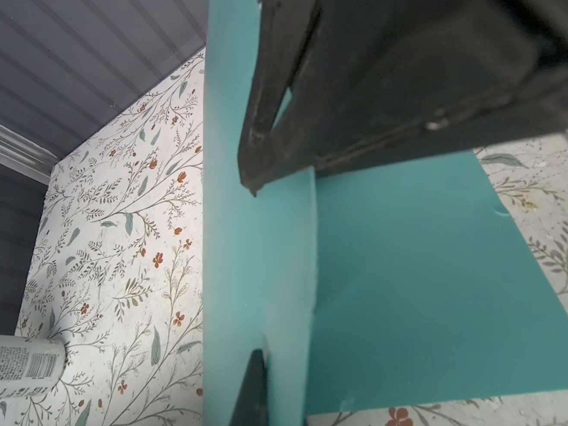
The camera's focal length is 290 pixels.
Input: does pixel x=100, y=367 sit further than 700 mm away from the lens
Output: nope
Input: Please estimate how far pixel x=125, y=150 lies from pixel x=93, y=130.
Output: approx. 19.9 cm
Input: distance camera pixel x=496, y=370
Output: approx. 18.2 cm
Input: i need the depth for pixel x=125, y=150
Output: approx. 47.3 cm
